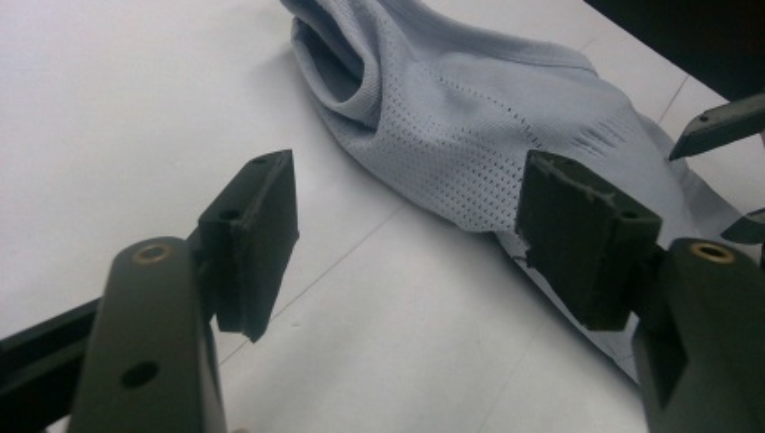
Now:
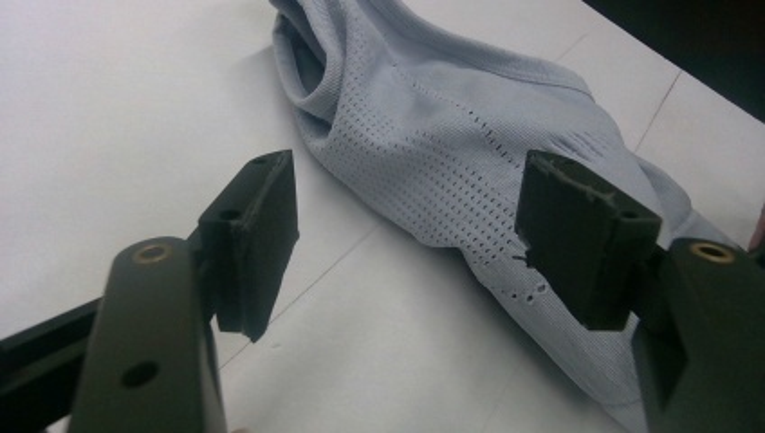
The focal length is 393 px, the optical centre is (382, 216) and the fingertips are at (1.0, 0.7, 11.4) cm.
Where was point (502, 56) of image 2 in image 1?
[515, 44]
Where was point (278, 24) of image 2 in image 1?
[297, 30]
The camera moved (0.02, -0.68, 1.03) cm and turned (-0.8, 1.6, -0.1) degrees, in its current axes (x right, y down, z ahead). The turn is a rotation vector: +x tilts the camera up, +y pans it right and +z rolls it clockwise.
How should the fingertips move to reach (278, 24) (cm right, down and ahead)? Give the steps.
In image 1: (297, 30)
Lens distortion: small
With the camera's turn undone = (297, 30) rotated by (0.8, -1.6, 0.1) degrees = (285, 22)
Shift in x = 285 - 278 = 7 px, too small to triangulate
Depth ≈ 21.9 cm
Right of the camera = (x - centre x) × depth / focal length = (278 - 382) × 21.9 / 393 = -5.8 cm
Down from the camera = (y - centre y) × depth / focal length = (24 - 216) × 21.9 / 393 = -10.7 cm
From the fingertips = (right, down, depth) - fingertips = (-5.8, -10.7, 21.9) - (1.0, 0.7, 11.4) = (-6.8, -11.4, 10.5) cm
Between the fingers? no
